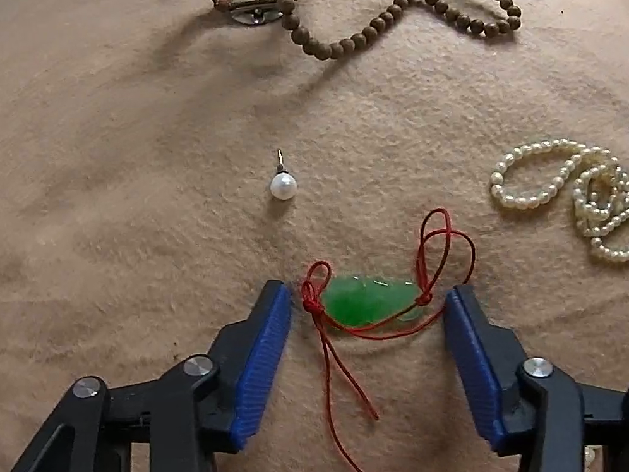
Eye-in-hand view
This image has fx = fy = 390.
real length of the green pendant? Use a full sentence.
The maximum extent of the green pendant is roughly 1.1 in.
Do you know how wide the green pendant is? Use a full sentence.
A gripper closing on the green pendant needs an opening of about 0.6 in.
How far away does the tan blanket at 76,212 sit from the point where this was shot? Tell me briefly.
The depth of the tan blanket is 4.8 in.
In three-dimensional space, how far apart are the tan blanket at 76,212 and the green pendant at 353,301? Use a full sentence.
The Euclidean distance from the tan blanket at 76,212 to the green pendant at 353,301 measures 4.4 in.
